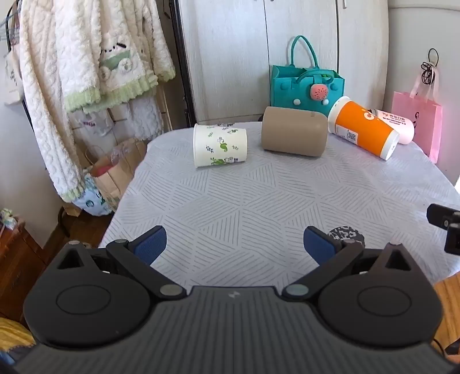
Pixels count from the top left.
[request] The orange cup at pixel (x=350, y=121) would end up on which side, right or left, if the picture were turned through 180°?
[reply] left
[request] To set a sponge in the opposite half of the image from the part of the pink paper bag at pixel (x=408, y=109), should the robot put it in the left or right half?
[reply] left
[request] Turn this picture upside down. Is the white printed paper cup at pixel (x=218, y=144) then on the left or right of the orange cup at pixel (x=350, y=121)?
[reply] right
